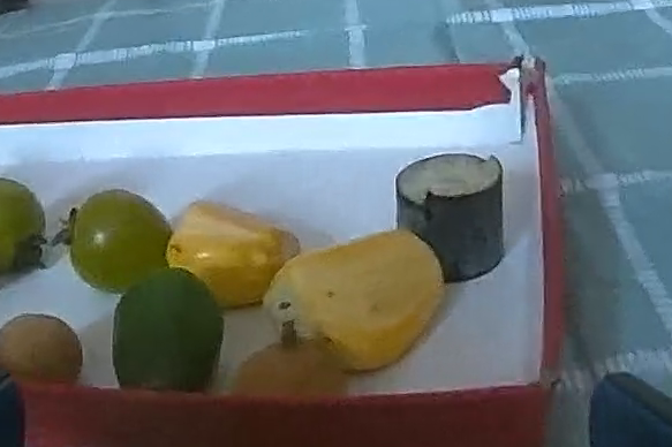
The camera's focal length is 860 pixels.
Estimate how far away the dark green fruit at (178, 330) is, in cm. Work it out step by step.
Real size ≈ 3.0 cm
Edge pixels: (113, 330), (223, 330)
Size in the image = 223 - 113 = 110 px
Depth = focal length × real size / size in the image = 860 × 3.0 / 110 = 23.5 cm
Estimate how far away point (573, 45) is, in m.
0.45
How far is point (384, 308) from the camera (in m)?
0.24
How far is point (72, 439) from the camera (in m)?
0.21
